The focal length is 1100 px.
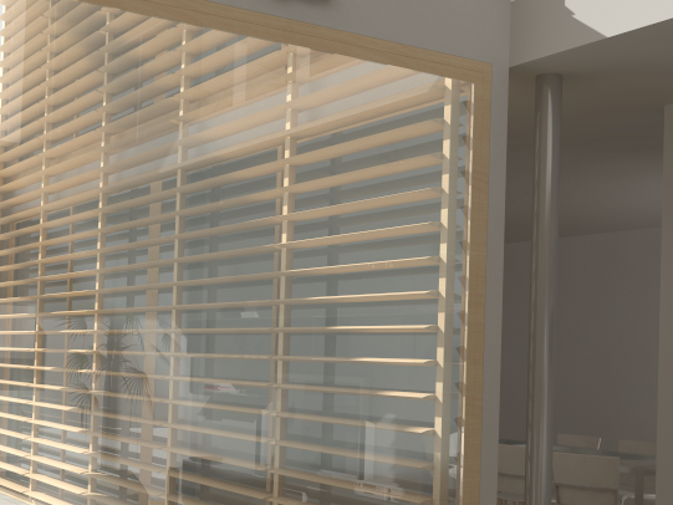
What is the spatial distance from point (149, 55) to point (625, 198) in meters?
5.58

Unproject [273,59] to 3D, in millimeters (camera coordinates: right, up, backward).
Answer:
(-252, 761, -4405)

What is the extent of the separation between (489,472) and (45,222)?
89.6 inches

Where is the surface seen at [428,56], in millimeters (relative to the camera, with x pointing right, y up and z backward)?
(394, 840, -4842)

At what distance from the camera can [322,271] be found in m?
4.47

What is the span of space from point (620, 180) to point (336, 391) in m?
4.23

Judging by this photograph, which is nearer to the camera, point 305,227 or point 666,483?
point 305,227

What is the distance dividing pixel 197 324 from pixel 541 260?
1760 mm

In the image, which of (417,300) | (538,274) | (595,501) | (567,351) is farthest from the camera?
(567,351)

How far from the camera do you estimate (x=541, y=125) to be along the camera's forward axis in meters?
5.17

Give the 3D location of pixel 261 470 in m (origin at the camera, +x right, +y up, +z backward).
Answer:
(-0.29, -0.85, -4.25)

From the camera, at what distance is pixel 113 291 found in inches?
156

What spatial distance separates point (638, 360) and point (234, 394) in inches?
282

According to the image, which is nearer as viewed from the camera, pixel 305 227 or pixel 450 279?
pixel 305 227

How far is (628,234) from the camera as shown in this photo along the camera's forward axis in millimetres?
10819

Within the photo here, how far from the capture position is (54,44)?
3.90 meters

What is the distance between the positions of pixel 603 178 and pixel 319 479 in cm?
430

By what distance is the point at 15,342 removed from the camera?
3.75m

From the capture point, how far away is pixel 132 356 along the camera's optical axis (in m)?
3.98

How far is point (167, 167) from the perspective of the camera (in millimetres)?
4116

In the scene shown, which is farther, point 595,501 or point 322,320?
point 595,501

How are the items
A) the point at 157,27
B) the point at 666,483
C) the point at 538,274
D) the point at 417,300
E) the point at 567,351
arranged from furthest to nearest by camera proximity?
1. the point at 567,351
2. the point at 666,483
3. the point at 538,274
4. the point at 417,300
5. the point at 157,27

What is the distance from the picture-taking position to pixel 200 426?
4120mm
